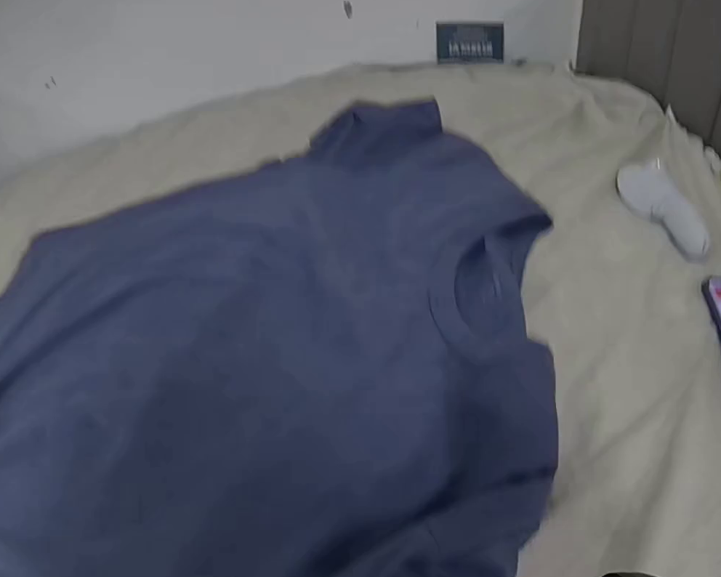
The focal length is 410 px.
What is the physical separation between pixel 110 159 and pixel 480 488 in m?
0.965

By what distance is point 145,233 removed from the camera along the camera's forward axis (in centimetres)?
45.2

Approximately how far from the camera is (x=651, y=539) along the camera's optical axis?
0.139m

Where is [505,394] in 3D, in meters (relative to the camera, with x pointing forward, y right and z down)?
(0.221, 0.083, 0.059)

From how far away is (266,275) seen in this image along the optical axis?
34.6 centimetres

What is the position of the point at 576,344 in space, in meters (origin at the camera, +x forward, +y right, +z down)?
(0.241, 0.138, 0.032)

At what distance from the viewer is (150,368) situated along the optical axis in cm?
29.2

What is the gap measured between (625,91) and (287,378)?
69.4 cm

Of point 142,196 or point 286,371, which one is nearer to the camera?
point 286,371

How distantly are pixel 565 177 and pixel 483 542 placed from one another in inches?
14.33

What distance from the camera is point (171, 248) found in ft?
1.350

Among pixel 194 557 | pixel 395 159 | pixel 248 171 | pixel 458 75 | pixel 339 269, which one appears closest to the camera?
pixel 194 557

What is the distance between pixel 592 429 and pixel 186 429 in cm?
25.0

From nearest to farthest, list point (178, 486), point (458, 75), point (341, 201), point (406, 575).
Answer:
point (406, 575), point (178, 486), point (341, 201), point (458, 75)

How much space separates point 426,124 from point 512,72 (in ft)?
1.477

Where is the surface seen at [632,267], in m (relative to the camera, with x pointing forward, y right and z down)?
(0.286, 0.215, -0.027)

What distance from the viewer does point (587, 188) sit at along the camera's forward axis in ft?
1.213

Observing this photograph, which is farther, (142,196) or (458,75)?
(458,75)

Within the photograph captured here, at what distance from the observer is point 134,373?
0.954 feet

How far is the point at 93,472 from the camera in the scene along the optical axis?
23.0 centimetres

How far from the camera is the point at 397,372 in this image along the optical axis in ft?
0.819

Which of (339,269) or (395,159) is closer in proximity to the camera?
(339,269)

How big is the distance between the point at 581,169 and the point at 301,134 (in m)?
0.385
